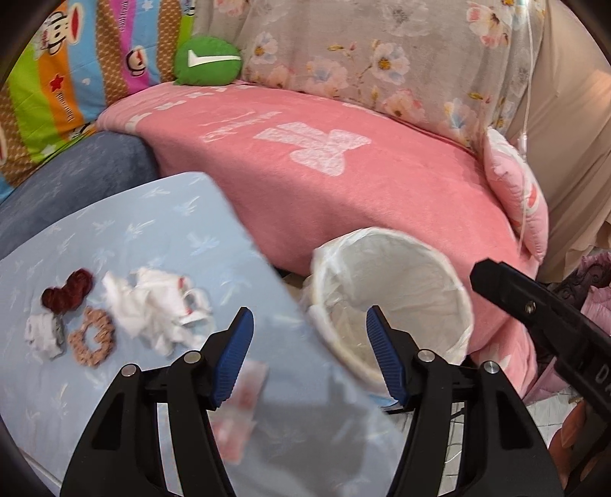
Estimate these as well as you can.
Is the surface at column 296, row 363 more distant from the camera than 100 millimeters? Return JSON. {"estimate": true}
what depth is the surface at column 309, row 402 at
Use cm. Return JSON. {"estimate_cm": 19.3}
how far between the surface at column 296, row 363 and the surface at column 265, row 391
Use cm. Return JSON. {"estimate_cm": 4.4}
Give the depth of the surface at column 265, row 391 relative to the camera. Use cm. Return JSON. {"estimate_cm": 19.4}
